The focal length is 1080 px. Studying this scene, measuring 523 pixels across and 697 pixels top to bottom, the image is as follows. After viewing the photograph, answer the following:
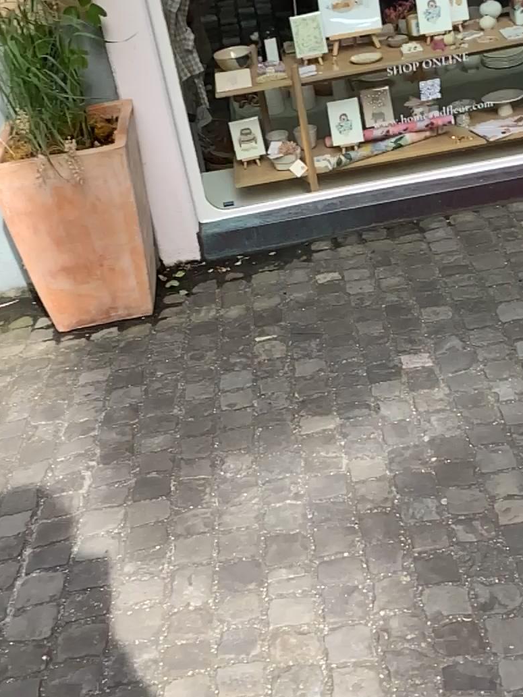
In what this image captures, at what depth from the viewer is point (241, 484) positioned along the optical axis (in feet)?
8.51

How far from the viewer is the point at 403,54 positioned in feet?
12.8

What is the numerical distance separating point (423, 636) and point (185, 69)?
309 cm

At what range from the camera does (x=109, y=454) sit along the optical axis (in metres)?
2.83

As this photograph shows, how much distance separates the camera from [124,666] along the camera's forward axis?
210cm

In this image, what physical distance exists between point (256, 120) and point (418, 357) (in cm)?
157

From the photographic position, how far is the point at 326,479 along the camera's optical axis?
8.37 ft

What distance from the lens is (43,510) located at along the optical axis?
265 centimetres

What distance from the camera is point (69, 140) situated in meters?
3.27

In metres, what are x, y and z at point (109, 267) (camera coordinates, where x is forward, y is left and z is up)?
(3.40, 0.48, 0.26)

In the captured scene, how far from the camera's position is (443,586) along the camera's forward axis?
2174 mm

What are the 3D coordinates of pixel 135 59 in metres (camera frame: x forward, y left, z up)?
(4.13, 0.49, 1.12)

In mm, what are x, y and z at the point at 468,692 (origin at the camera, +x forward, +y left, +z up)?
(1923, -367, -606)

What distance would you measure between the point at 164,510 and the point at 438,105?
233 cm

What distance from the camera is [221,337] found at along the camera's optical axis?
3.32 m
